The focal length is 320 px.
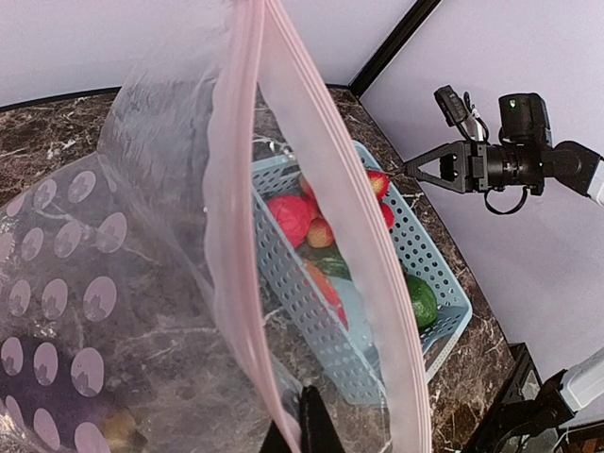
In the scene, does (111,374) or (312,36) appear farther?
(312,36)

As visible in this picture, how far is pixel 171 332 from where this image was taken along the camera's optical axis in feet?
0.914

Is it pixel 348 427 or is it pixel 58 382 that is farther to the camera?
pixel 348 427

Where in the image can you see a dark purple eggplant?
(37, 415)

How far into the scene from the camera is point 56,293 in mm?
250

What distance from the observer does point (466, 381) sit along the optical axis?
43.3cm

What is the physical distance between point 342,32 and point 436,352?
585 millimetres

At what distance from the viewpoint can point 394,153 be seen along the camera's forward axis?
65.0 cm

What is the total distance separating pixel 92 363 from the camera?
0.779 feet

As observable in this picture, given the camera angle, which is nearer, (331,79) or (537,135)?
(537,135)

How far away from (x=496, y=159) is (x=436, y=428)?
0.378 meters

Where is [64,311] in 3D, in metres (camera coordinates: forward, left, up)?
(0.247, 0.217, -0.080)

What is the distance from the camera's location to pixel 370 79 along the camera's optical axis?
711 millimetres

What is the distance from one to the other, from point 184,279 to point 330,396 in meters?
0.191

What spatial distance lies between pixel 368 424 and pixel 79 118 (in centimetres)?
51.3

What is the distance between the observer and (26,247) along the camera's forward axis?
25.3 cm

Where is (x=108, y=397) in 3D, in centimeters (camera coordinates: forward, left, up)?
(22.9, 16.6, -15.2)

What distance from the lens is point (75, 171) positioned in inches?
12.52
